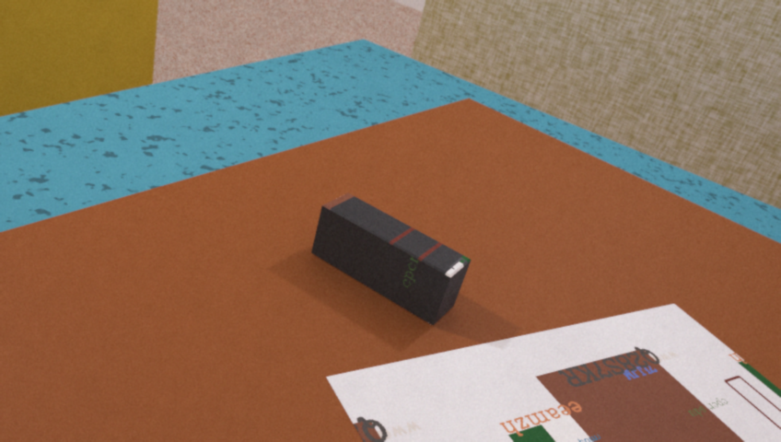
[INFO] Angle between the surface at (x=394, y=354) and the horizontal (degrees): 0
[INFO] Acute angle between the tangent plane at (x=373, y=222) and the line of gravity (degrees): 90
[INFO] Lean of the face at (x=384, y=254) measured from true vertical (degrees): 0
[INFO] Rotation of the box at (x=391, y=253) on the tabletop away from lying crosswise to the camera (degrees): 32
